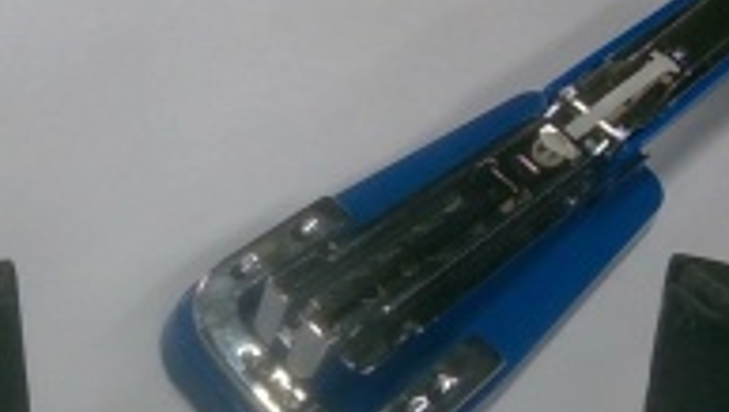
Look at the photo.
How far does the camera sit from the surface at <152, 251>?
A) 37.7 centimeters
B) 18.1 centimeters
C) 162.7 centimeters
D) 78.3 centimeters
B) 18.1 centimeters
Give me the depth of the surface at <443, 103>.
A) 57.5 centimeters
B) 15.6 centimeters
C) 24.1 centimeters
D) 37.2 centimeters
C) 24.1 centimeters
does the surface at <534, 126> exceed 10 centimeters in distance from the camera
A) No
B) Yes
B) Yes
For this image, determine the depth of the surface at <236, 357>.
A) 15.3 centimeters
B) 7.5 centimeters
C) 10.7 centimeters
A) 15.3 centimeters
